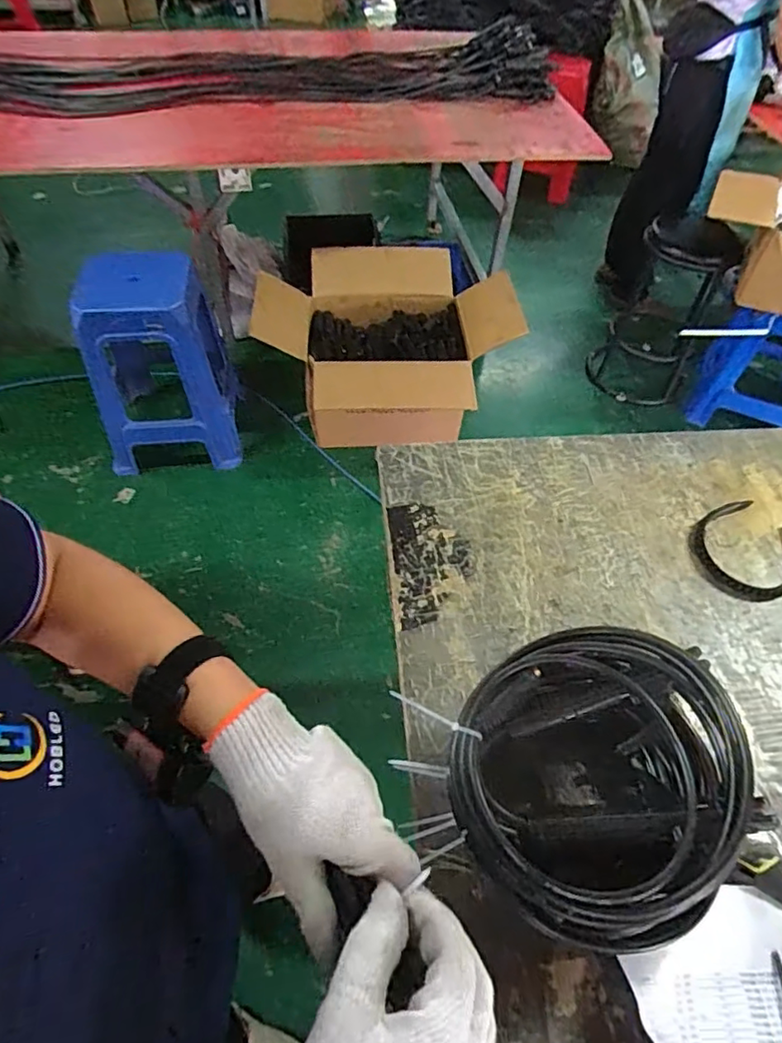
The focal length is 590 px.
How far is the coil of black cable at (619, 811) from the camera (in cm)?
51.3
